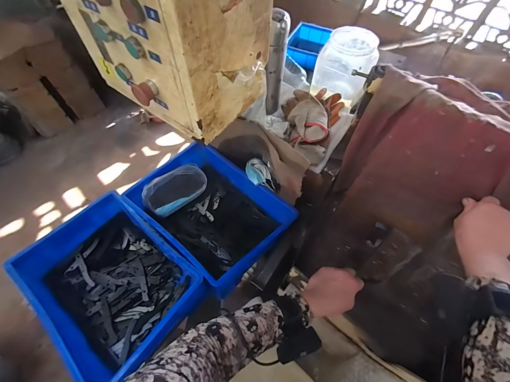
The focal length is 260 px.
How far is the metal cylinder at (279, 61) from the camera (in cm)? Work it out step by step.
Endpoints: (282, 9), (269, 115)
Actual span ≈ 26.0 cm
Apparent span = √((282 - 269)² + (115 - 9)²) = 107 px
Distance from the camera = focal length × actual span / apparent span = 260 × 26.0 / 107 = 63.2 cm
